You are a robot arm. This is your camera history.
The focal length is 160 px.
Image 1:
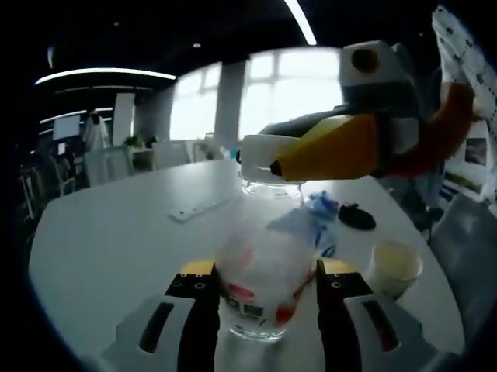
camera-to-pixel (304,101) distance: 2.236 meters
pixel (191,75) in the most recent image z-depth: 2.998 meters
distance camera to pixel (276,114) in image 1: 2.475 meters
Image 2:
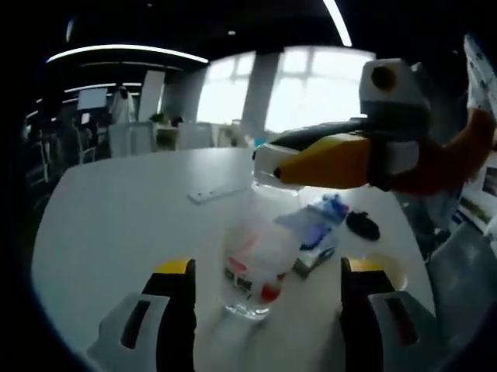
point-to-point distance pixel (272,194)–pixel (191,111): 4.834 meters
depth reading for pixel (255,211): 0.094 meters
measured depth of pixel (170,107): 4.365 meters
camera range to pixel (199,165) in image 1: 0.935 meters
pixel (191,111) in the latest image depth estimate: 3.892 meters
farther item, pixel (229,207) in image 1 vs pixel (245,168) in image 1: pixel (229,207) in image 1
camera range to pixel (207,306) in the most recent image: 0.146 meters
